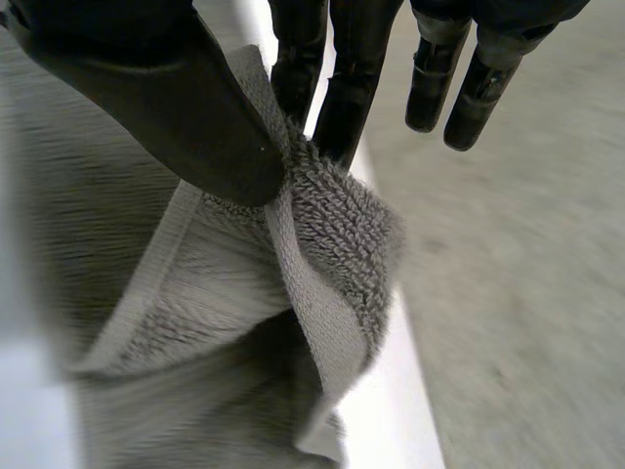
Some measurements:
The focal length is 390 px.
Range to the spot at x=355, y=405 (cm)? Depth: 38.4 centimetres.
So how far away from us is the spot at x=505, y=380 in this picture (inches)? About 21.2 inches from the camera.
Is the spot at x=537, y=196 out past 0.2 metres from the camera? Yes.
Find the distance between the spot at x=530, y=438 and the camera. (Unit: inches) It's roughly 20.4 inches from the lens.
